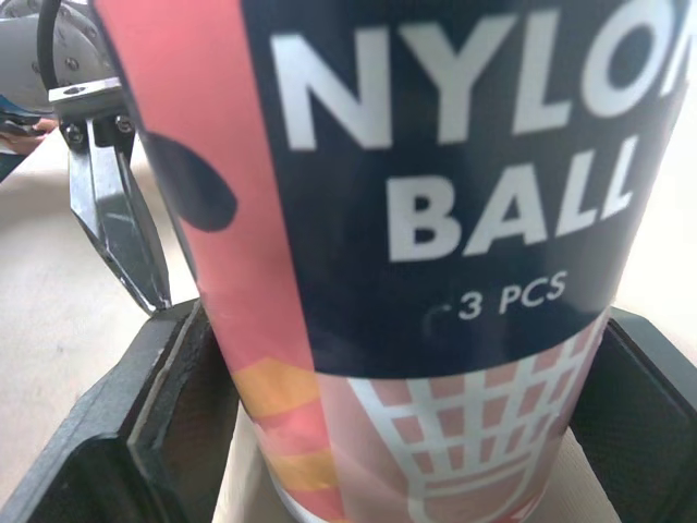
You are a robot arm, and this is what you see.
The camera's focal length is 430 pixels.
1. Camera-to-point at (566,418) range, in meters?
0.064
2. Can you tell how far the point at (8,437) is from the camera, in meters?
0.098
3. Can you tell how far the point at (645,364) is from the camera, in meters?
0.062
4. For this image, determine the depth of the point at (529,491). Give it in meters.
0.068
5. The point at (433,472) vs the point at (46,238), which is nearer the lens?
point at (433,472)
6. How far is the point at (92,133) from where the picture was taken, in meters?
0.118
7. Determine the distance from the point at (645,364) to the point at (566,418). Give it in meters.
0.014
8. Give me the direct distance from the point at (529,491) to the point at (46,238). Give it in meters.
0.191
